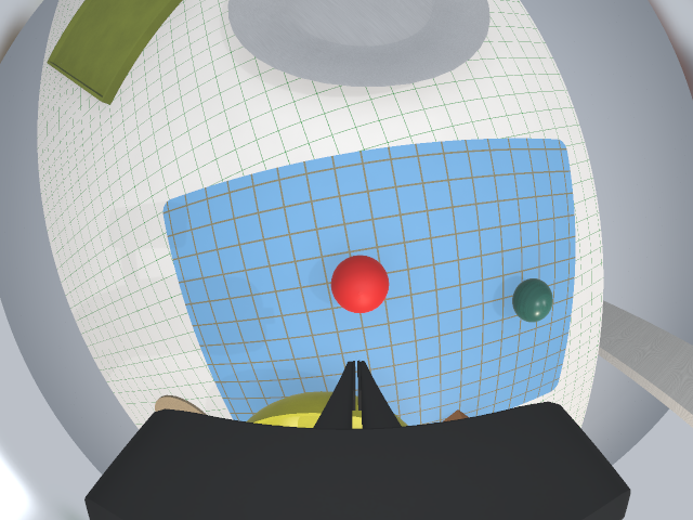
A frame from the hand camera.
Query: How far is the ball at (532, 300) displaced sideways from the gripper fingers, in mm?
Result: 149 millimetres right.
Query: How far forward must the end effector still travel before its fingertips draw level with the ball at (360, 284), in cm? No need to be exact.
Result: 7 centimetres.
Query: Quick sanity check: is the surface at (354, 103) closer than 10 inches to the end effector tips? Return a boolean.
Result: True
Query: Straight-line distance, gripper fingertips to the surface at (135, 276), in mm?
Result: 254 millimetres.
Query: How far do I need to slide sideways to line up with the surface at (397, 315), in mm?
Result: 37 millimetres right.
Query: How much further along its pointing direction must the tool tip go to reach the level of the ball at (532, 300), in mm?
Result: 80 millimetres.
